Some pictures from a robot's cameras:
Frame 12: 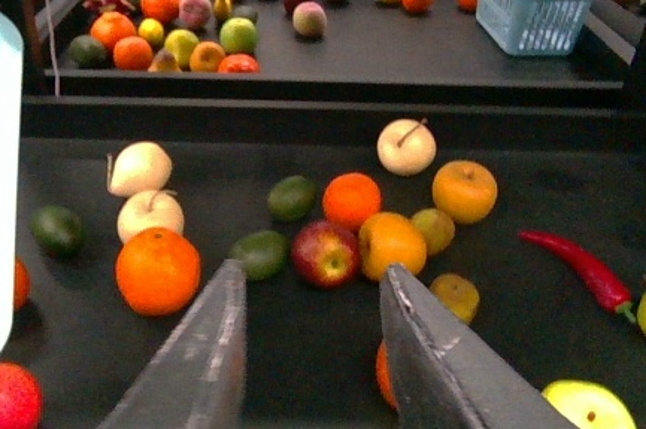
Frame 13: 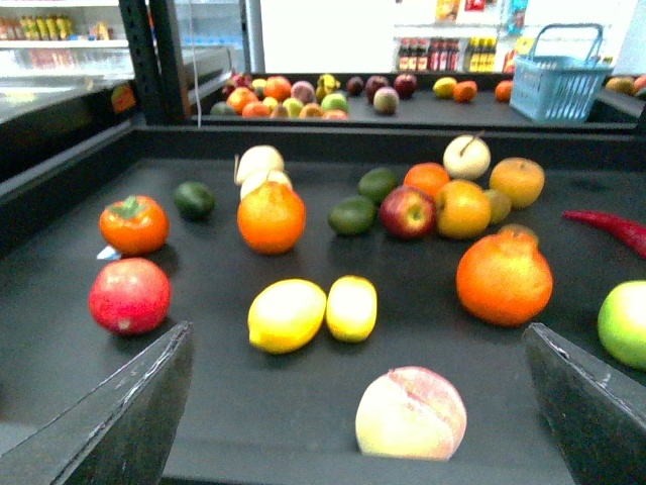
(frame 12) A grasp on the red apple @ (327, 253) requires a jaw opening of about 3 inches.
